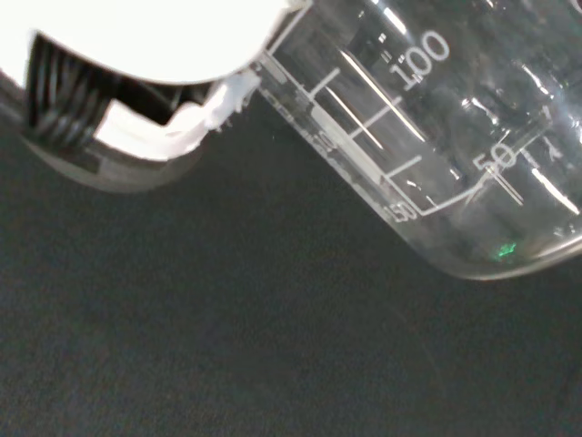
Camera-to-point at (220, 157) range? Use a full sentence. -> The point at (220, 157) lies at roughly 9.5 in from the camera.
Camera distance of the point at (285, 273)? Use a full sentence. -> The point at (285, 273) is at a depth of 9.8 in.
So which is further, the point at (507, 281) or the point at (240, 395)? Use a full sentence. -> Comparing how far the point at (507, 281) and the point at (240, 395) are from the camera, the farther is the point at (507, 281).
